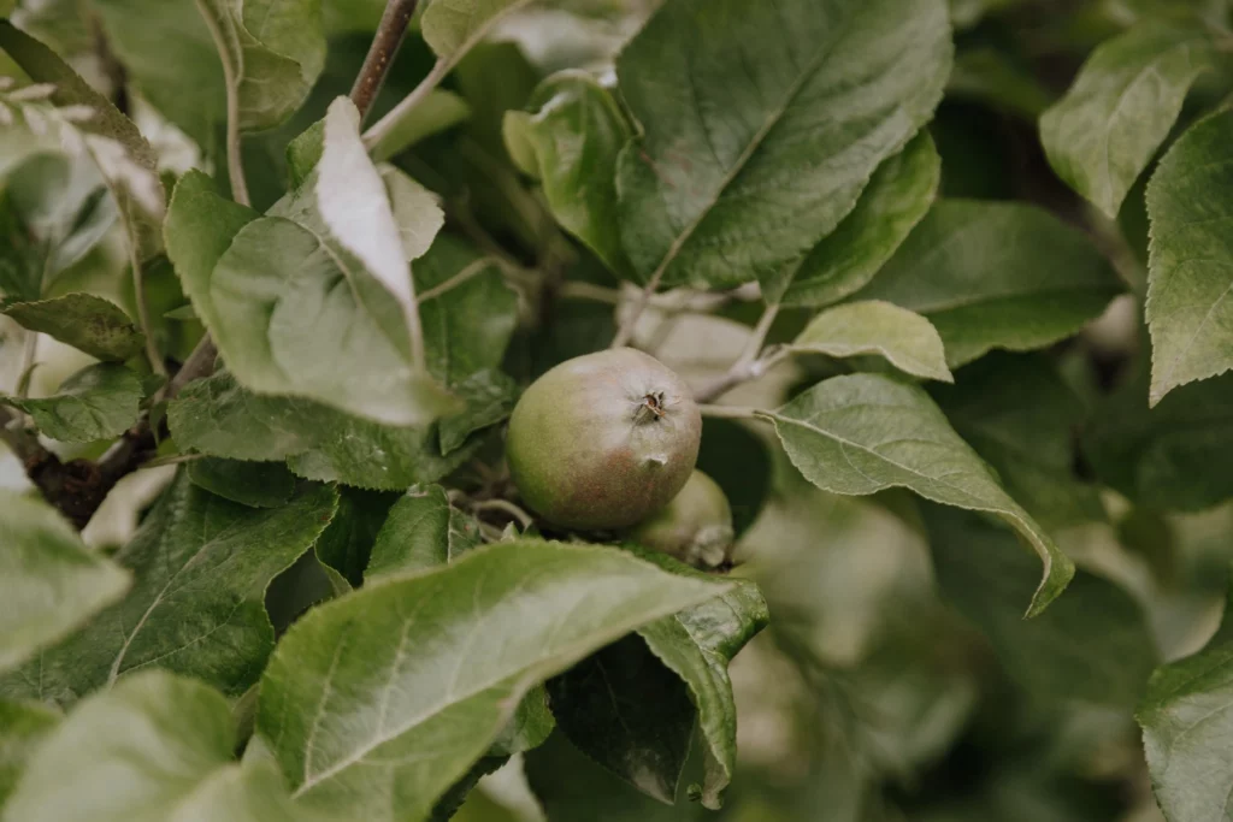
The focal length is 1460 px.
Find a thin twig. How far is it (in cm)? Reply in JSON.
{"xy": [143, 302], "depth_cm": 32.8}
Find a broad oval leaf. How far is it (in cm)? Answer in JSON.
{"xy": [902, 455], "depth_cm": 32.3}
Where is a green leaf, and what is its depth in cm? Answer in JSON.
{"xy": [313, 289], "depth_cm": 26.9}
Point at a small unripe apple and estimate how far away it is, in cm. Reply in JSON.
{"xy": [605, 441], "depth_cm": 30.5}
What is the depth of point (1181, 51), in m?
0.38
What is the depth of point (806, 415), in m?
0.34
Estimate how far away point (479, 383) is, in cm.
34.9
